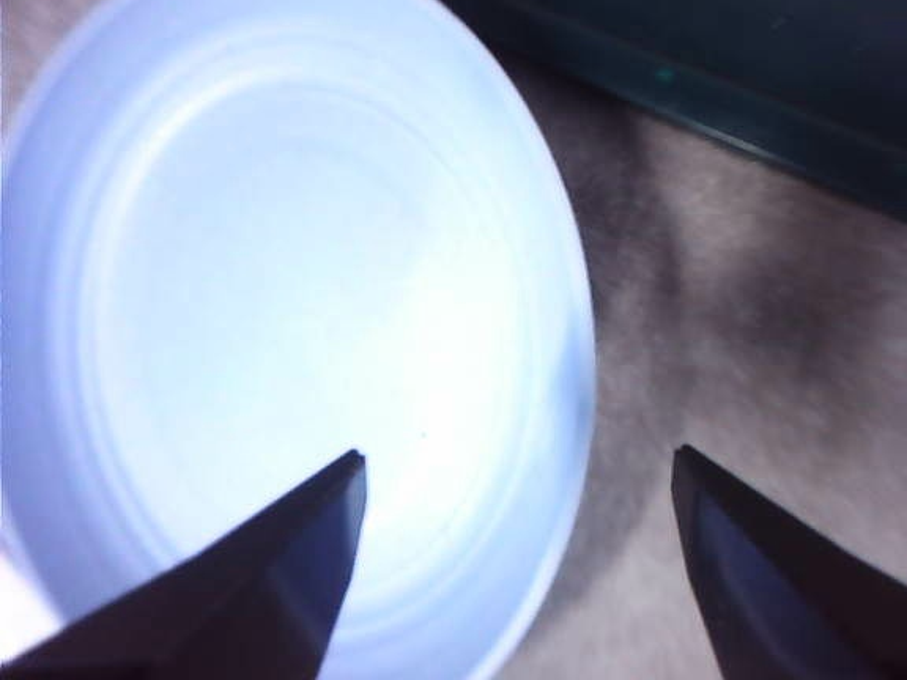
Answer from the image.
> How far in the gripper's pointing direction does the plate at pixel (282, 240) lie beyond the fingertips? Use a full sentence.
In the gripper's forward direction, the gap from the tips to the plate at pixel (282, 240) measures 81 millimeters.
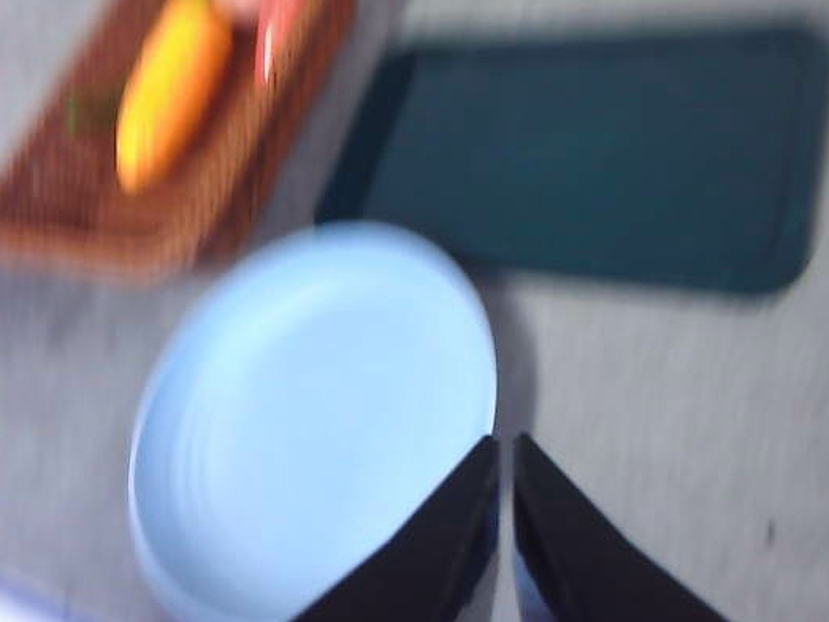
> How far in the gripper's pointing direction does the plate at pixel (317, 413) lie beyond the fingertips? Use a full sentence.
In the gripper's forward direction, the gap from the tips to the plate at pixel (317, 413) measures 209 millimeters.
